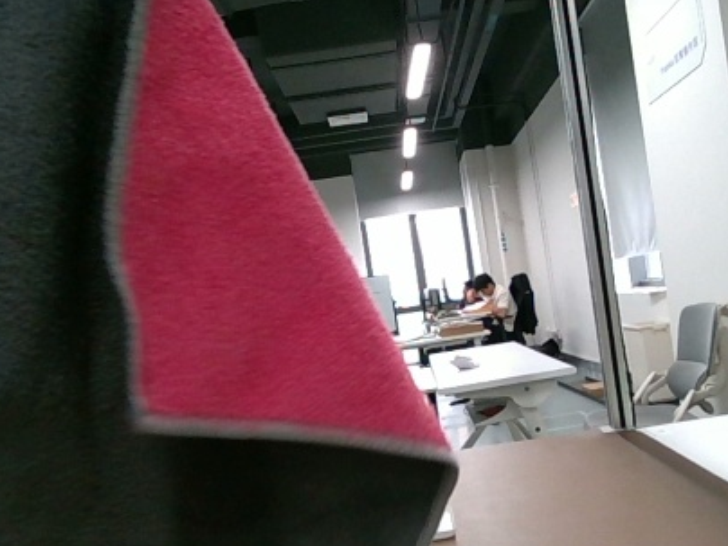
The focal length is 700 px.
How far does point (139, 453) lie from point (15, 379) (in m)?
0.039

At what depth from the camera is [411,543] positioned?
0.622 ft

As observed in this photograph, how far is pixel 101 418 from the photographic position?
0.673 ft

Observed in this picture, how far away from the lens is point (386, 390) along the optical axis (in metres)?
0.191

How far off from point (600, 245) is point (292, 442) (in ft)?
4.098

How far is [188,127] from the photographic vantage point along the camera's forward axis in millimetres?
206

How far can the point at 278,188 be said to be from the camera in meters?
0.207

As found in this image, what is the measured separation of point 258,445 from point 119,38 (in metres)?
0.125

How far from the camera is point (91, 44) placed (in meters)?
0.215

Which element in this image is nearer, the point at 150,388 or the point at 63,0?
the point at 150,388

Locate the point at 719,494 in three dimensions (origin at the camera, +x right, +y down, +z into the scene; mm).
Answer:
(469, 292, 863)

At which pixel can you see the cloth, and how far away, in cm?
(118, 292), 20.2 cm

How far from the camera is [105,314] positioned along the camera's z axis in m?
0.205

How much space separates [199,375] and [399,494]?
64 millimetres

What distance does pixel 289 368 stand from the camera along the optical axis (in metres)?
0.193

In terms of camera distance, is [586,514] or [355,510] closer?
[355,510]

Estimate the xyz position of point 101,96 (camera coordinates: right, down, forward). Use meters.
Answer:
(-0.075, -0.051, 0.212)

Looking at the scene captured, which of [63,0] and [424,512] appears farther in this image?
[63,0]
